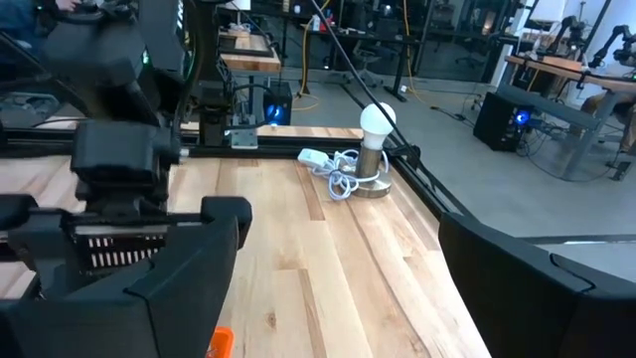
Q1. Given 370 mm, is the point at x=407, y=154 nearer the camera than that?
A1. no

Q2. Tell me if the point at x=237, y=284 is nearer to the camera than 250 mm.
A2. no

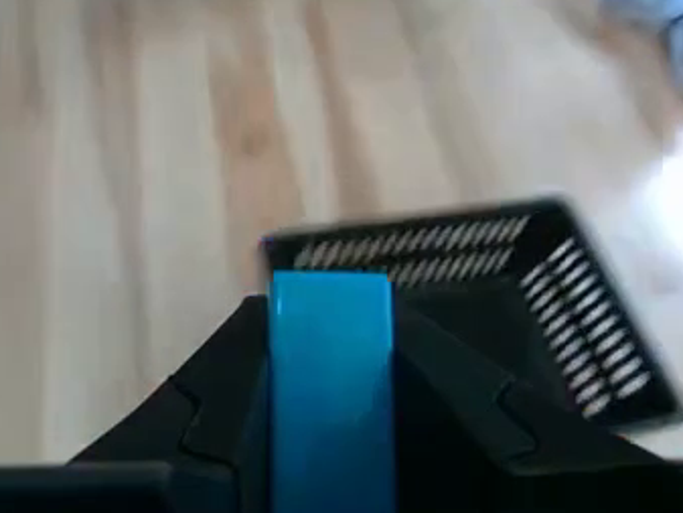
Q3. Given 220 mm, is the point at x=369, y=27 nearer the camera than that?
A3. no

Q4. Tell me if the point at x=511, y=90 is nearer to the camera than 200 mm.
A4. no

